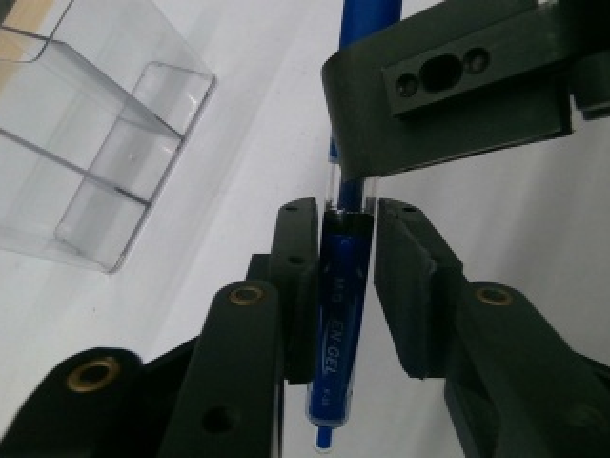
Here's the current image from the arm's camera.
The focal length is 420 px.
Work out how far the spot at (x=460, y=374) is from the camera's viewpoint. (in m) ~0.068 meters
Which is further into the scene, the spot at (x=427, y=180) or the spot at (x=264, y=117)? The spot at (x=264, y=117)
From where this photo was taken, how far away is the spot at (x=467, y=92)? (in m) ~0.063 meters
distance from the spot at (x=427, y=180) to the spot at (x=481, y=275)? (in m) ~0.047 meters
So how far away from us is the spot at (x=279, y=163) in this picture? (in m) ~0.212 meters
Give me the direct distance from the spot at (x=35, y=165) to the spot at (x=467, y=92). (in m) ~0.172 meters
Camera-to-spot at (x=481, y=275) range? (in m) ~0.164 meters
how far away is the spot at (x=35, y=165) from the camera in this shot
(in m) ~0.170 meters
